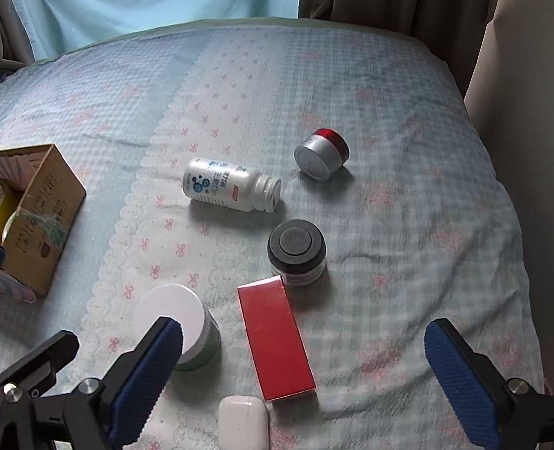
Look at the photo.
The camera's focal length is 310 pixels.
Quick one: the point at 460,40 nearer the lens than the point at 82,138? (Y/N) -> N
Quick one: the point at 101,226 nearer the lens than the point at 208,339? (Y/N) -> N
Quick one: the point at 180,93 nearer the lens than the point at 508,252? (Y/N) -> N
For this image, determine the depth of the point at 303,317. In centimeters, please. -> 27.7
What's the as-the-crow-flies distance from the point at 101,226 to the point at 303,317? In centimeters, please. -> 27.9
